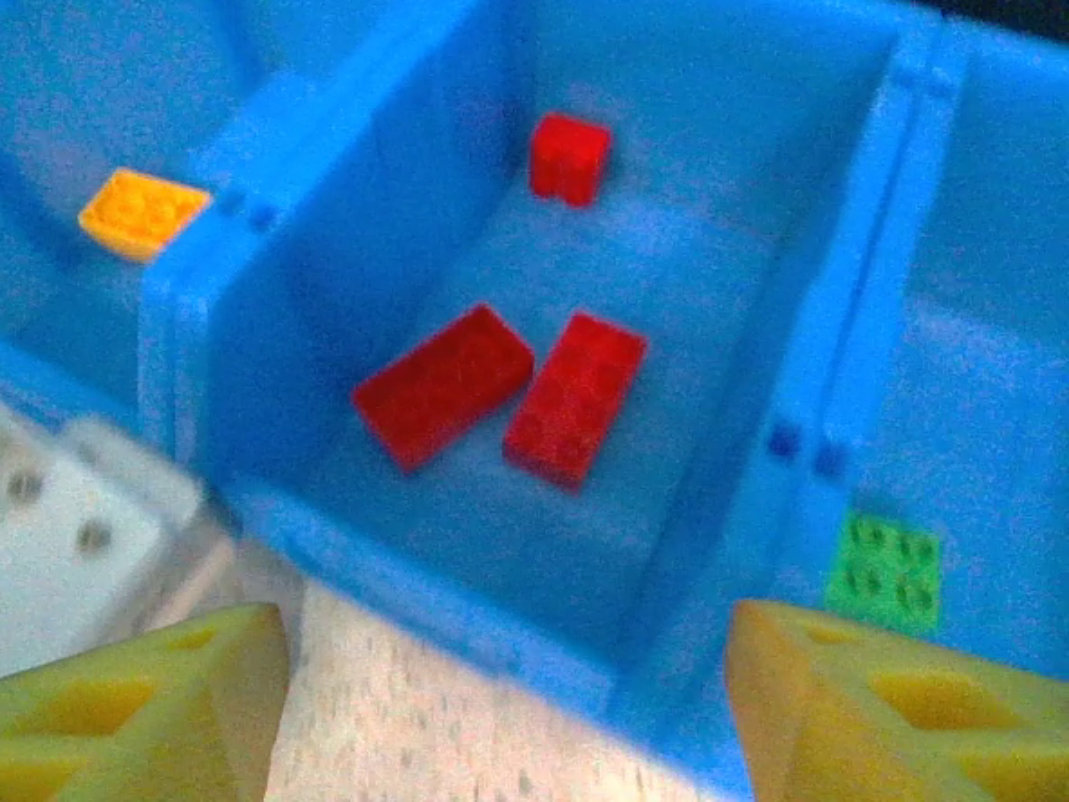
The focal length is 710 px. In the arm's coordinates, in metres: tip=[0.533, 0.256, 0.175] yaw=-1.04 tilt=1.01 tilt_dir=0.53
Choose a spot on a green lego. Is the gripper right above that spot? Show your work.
Green lego: at (885, 571)
Where the gripper would land: (497, 737)
Offset right in the image ≈ 0.127 m
Offset up in the image ≈ 0.046 m
Image right, in the arm's axes = (cos(yaw), sin(yaw)) = (cos(-1.04), sin(-1.04)) = (0.506, -0.862)
Image up, in the arm's axes = (-sin(yaw), cos(yaw)) = (0.862, 0.506)
Move = offset right × image right + offset up × image up = 0.127 × (0.506, -0.862) + 0.046 × (0.862, 0.506) = (0.104, -0.086) m
Target = tip + move = (0.533, 0.256) + (0.104, -0.086) = (0.637, 0.170) m
Length of the move = √(0.104² + (-0.086)²) = 0.135 m
Lined up (within 0.02 m)? 0.135 ≥ 0.02, so no
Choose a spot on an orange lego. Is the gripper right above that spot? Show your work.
Orange lego: at (141, 212)
Where the gripper would land: (497, 737)
Offset right in the image ≈ -0.155 m
Offset up in the image ≈ 0.202 m
Image right, in the arm's axes = (cos(yaw), sin(yaw)) = (cos(-1.04), sin(-1.04)) = (0.506, -0.862)
Image up, in the arm's axes = (-sin(yaw), cos(yaw)) = (0.862, 0.506)
Move = offset right × image right + offset up × image up = -0.155 × (0.506, -0.862) + 0.202 × (0.862, 0.506) = (0.096, 0.236) m
Target = tip + move = (0.533, 0.256) + (0.096, 0.236) = (0.629, 0.492) m
Length of the move = √(0.096² + 0.236²) = 0.255 m
Lined up (within 0.02 m)? 0.255 ≥ 0.02, so no
